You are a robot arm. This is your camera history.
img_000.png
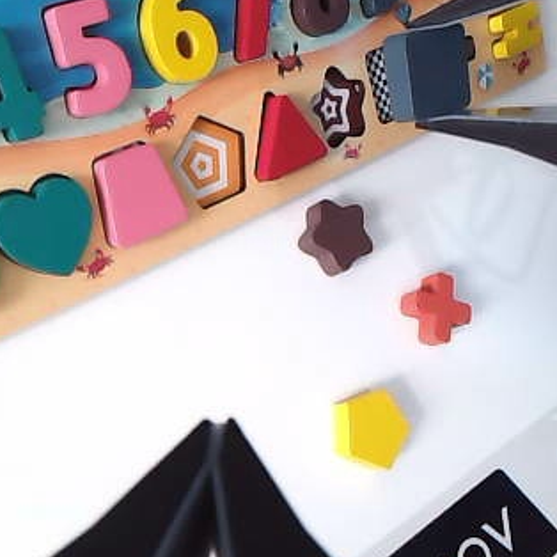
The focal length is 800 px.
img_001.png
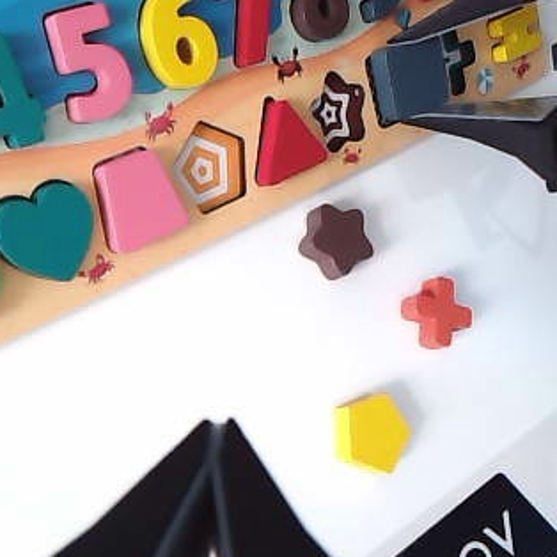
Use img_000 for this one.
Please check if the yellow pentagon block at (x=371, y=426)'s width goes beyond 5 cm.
No
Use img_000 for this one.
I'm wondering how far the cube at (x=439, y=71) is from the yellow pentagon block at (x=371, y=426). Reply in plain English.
Around 14.0 cm, point to point.
